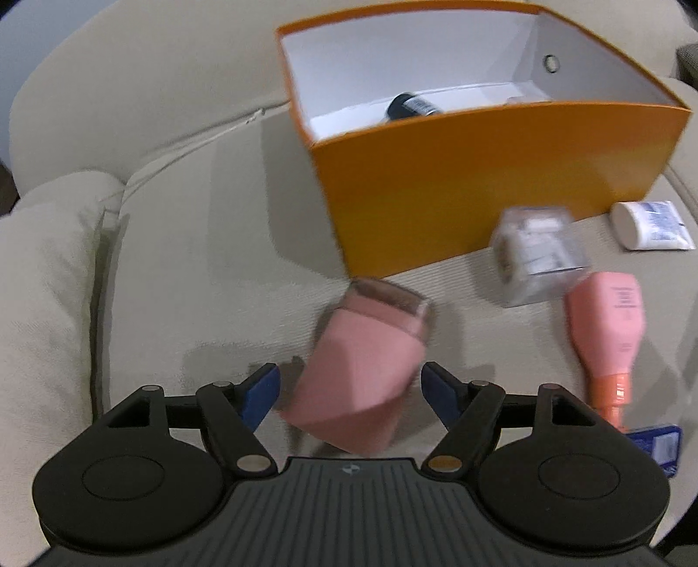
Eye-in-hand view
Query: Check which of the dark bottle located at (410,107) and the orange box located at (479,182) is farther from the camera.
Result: The dark bottle.
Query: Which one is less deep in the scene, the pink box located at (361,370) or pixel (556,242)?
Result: The pink box located at (361,370).
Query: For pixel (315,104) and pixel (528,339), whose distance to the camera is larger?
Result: Pixel (315,104).
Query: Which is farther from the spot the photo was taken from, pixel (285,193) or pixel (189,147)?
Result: Pixel (189,147).
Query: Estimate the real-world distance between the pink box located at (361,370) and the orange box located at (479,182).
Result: 4 inches.
